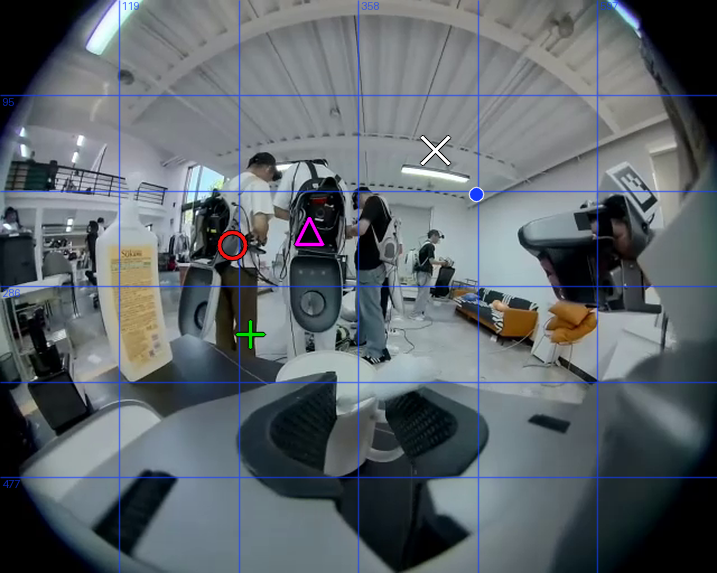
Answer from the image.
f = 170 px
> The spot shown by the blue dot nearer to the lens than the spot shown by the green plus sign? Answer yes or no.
no
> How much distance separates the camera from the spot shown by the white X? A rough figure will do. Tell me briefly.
2.0 metres or so.
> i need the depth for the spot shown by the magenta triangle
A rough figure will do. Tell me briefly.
Roughly 0.9 metres from the viewpoint.
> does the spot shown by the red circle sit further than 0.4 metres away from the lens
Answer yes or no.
yes
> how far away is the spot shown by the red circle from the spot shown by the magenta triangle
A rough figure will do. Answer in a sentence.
They're about 0.4 metres apart.
